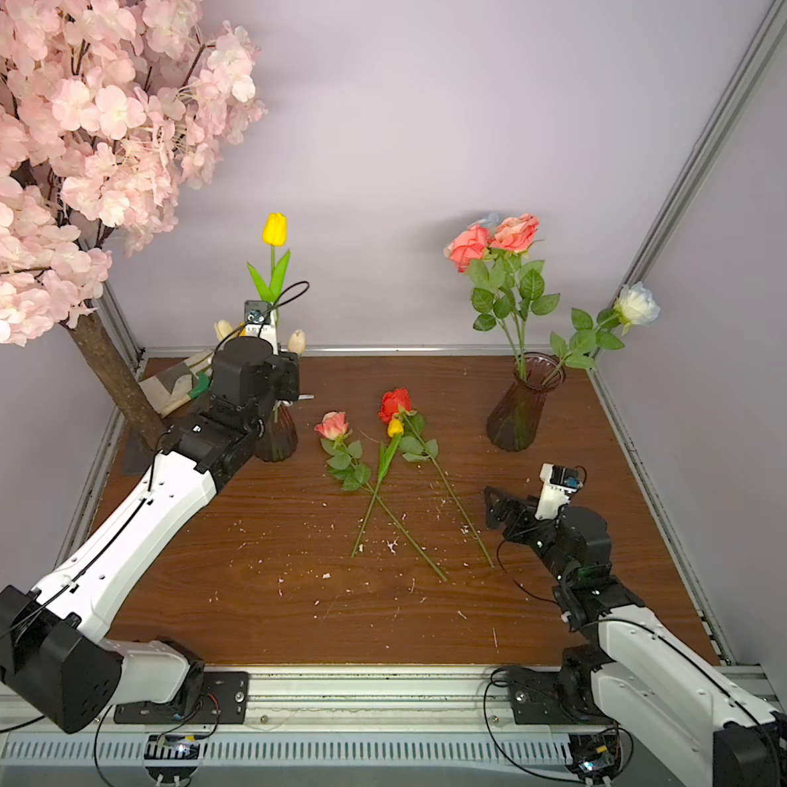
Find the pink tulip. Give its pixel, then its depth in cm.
(374, 493), 96.9 cm
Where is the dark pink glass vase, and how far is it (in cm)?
(513, 423), 101.7 cm
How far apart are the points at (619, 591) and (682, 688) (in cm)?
15.8
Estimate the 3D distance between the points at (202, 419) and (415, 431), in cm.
59.8
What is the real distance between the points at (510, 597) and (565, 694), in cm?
18.1
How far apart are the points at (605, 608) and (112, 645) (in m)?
0.590
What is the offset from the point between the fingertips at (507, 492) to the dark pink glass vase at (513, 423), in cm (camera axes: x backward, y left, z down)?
-15.2, -6.7, -11.4
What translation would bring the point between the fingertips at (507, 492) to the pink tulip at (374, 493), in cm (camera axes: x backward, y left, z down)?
-10.3, 23.1, 2.4
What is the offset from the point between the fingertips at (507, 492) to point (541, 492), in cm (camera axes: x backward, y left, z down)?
9.8, -1.9, -2.0
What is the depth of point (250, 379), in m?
0.545
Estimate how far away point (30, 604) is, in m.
0.407
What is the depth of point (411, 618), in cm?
82.6
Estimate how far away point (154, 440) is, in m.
1.015
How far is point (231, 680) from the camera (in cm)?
76.6
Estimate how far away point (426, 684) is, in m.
0.774
